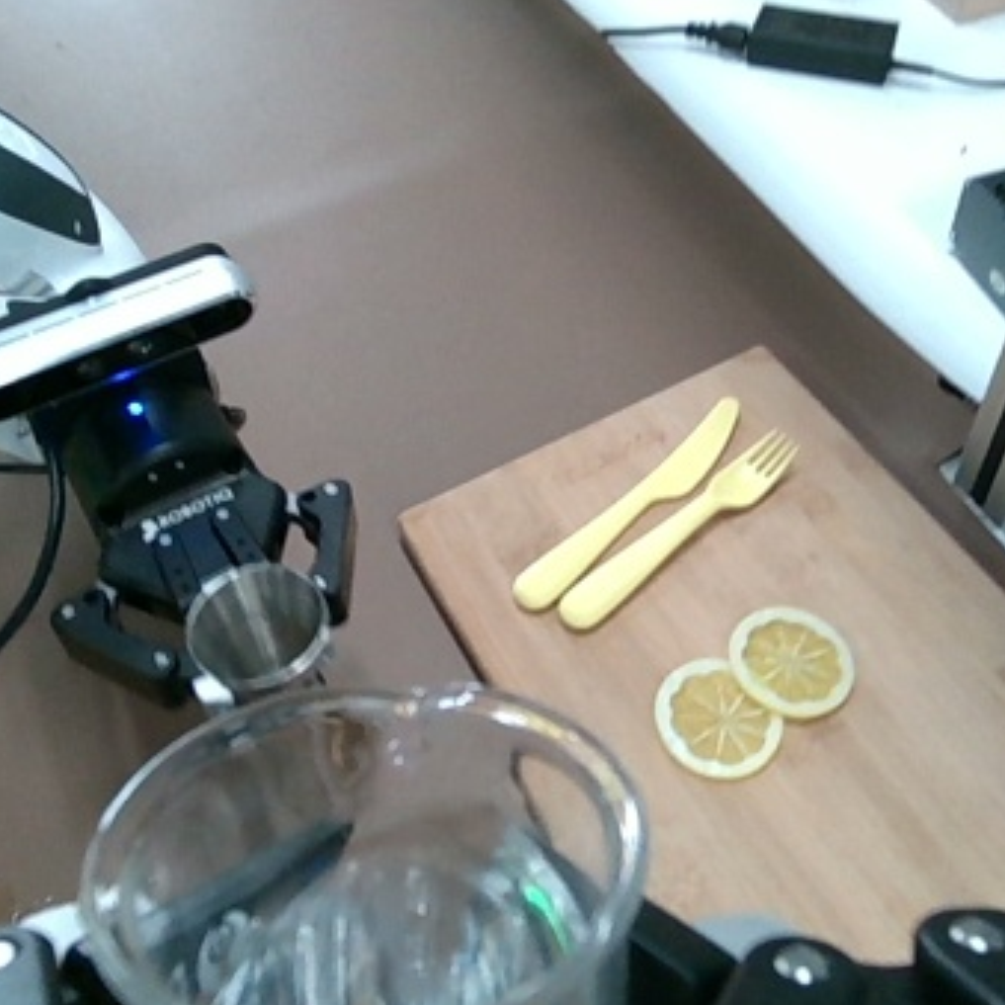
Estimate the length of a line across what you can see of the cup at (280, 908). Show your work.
Actual size ≈ 5.7 cm
Endpoints: (78, 908), (638, 908)
Size in pixels = 638 − 78 = 560 px
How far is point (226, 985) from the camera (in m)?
0.110
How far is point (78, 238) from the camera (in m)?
0.494
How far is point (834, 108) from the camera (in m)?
0.847
